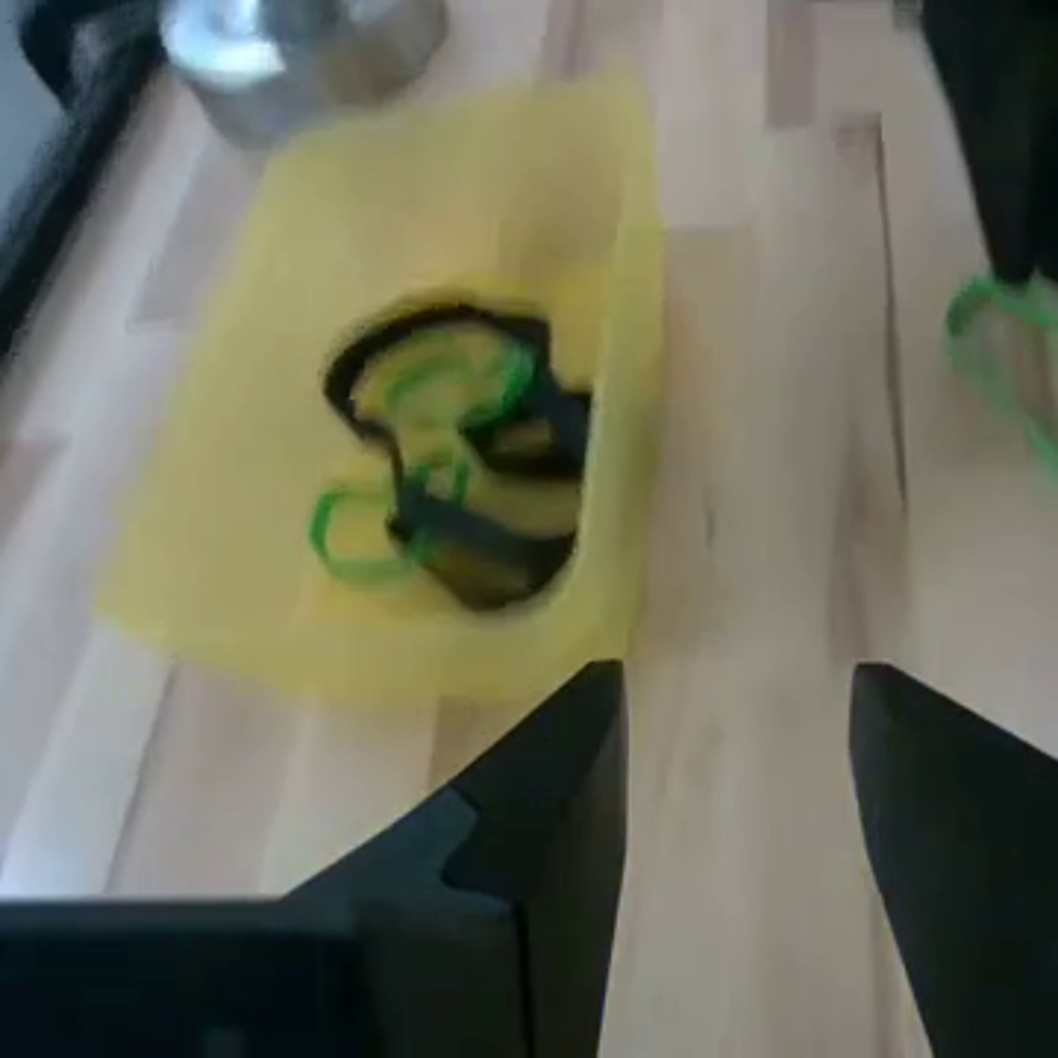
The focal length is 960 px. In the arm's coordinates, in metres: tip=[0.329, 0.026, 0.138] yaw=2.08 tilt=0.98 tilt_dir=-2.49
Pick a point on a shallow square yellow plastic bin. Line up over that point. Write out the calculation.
Shallow square yellow plastic bin: at (480, 195)
Going straight down, the gripper lands at: (827, 953)
Gap right in the picture ≈ -0.089 m
Gap up in the picture ≈ 0.236 m
Picture right, in the arm's axes = (cos(yaw), sin(yaw)) = (cos(2.08), sin(2.08)) = (-0.487, 0.873)
Picture up, in the arm's axes = (-sin(yaw), cos(yaw)) = (-0.873, -0.487)
Move = gap right × picture right + gap up × picture up = -0.089 × (-0.487, 0.873) + 0.236 × (-0.873, -0.487) = (-0.163, -0.193) m
Goal = tip + move = (0.329, 0.026) + (-0.163, -0.193) = (0.166, -0.167) m
Distance to move = √((-0.163)² + (-0.193)²) = 0.253 m
Already lined up (within 0.02 m)? 0.253 ≥ 0.02, so no
